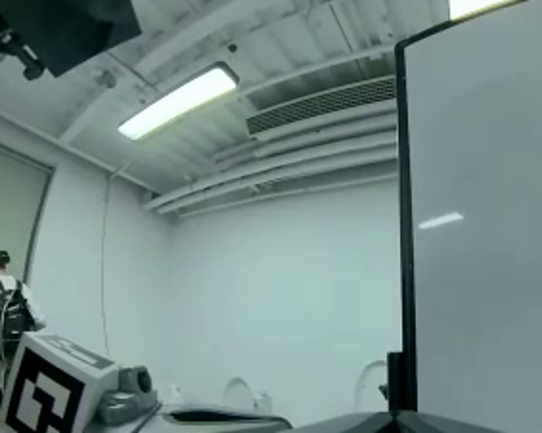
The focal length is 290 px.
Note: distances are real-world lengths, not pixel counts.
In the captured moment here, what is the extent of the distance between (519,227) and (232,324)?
3.135 meters

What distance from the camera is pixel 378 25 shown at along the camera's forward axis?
1.524m

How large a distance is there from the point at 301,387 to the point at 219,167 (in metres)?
2.308

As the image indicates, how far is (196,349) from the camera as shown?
3.345 m

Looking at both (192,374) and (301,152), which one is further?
(192,374)

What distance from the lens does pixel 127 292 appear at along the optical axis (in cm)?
364.5

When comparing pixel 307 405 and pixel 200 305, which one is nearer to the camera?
pixel 307 405

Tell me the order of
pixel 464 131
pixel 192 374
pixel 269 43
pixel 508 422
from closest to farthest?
pixel 508 422 → pixel 464 131 → pixel 269 43 → pixel 192 374

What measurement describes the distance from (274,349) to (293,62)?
95.03 inches

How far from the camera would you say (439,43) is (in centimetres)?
43.5

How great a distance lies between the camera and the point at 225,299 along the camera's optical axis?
3240 mm

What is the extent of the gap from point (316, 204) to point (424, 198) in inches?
98.60

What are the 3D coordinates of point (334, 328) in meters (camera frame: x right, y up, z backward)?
(0.505, -0.973, -2.388)

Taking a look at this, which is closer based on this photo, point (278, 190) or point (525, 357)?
point (525, 357)

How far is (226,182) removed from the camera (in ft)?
10.190

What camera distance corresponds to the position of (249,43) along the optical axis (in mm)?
1903

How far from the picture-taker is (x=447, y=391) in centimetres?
25.5

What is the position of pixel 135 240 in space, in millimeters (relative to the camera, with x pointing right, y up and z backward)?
(-1710, -252, -3836)

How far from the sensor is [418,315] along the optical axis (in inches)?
12.46

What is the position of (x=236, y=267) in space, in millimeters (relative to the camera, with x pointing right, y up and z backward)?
(-380, -532, -3251)

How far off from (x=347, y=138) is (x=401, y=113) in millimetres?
1847

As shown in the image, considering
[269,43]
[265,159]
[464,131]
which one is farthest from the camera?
[265,159]

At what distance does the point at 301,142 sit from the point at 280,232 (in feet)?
3.230
